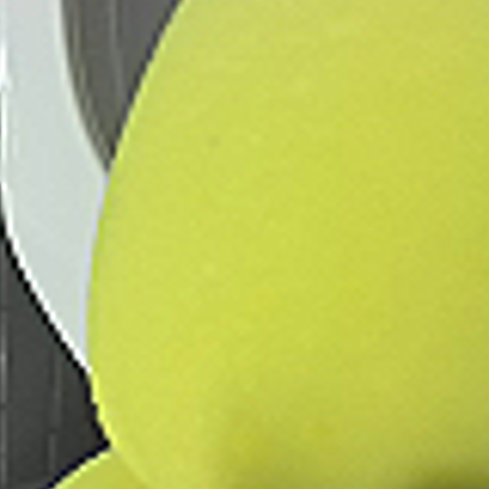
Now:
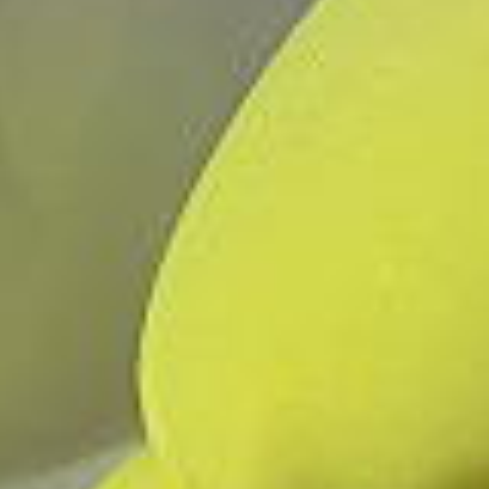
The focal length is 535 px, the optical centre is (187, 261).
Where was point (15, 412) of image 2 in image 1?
out of view
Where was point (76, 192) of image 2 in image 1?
out of view
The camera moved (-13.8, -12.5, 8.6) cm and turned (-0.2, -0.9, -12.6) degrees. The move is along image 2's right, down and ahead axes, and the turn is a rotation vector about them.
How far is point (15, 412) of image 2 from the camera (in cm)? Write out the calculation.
In image 1: out of view, so can't triangulate
Depth by eye ≈ 20.4 cm
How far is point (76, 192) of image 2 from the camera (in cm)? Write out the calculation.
In image 1: out of view, so can't triangulate
Depth by eye ≈ 18.8 cm
